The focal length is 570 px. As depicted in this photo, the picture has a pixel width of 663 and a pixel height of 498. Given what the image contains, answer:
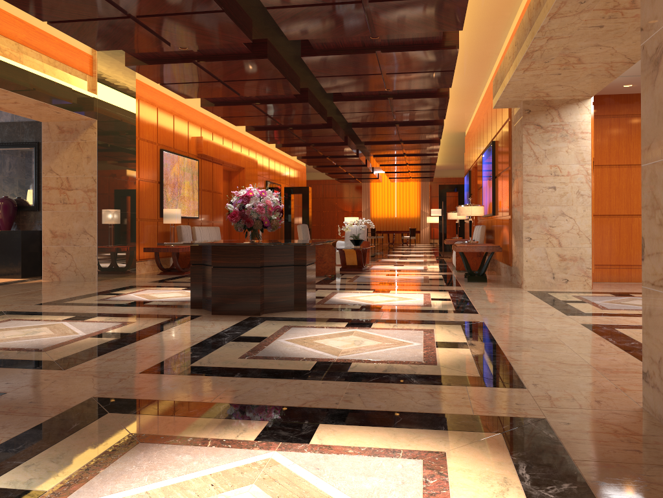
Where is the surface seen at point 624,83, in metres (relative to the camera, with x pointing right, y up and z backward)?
(4.17, 2.03, -8.17)

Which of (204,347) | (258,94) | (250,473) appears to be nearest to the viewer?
(250,473)

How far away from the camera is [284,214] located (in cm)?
2230

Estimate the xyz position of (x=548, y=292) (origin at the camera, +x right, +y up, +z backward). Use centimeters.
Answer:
(299, -91, -791)

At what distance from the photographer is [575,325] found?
519 centimetres

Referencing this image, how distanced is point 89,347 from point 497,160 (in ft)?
27.8

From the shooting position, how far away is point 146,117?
11606 millimetres

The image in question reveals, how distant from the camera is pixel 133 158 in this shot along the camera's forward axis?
35.9ft

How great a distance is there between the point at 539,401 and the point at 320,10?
4825mm

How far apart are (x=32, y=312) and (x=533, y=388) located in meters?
5.25

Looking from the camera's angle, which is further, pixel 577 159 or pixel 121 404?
pixel 577 159

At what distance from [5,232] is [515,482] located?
10.6 metres

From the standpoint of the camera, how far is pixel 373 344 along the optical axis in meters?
4.38

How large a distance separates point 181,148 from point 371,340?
9897 millimetres

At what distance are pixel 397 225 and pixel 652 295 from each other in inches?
1196

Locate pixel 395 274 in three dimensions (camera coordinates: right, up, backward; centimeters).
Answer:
(122, -93, -1096)

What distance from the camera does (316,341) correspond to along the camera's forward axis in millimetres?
4517

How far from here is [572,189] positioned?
823 cm

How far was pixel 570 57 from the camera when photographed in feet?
20.4

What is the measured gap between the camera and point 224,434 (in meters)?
2.49

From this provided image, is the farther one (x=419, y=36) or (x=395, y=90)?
(x=395, y=90)

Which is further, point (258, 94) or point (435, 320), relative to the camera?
point (258, 94)

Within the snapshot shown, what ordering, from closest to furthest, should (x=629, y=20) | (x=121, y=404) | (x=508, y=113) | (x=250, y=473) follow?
(x=250, y=473), (x=121, y=404), (x=629, y=20), (x=508, y=113)
